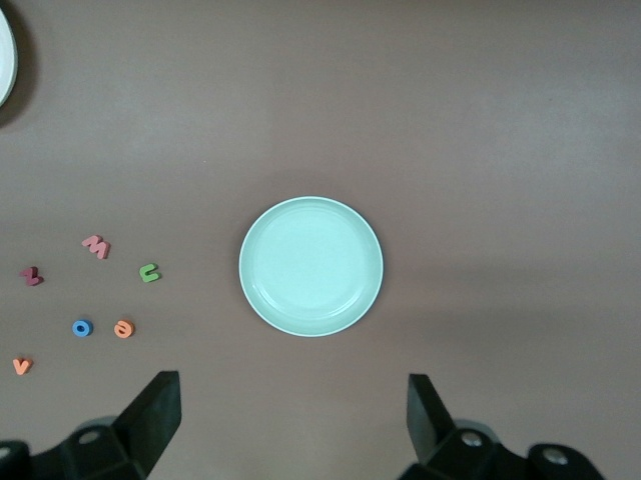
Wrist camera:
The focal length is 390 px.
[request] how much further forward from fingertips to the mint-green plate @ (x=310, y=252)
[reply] 392 millimeters more.
